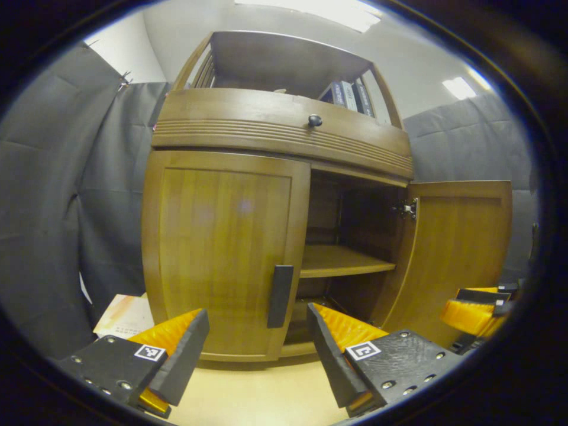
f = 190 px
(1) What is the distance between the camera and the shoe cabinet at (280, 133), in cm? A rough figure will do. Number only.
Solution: 33
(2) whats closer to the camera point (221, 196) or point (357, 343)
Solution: point (357, 343)
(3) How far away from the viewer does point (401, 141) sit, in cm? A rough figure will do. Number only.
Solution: 40
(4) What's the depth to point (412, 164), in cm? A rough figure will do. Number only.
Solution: 40
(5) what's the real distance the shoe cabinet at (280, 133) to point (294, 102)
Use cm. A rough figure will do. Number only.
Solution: 10
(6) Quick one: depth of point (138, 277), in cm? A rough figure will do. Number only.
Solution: 67
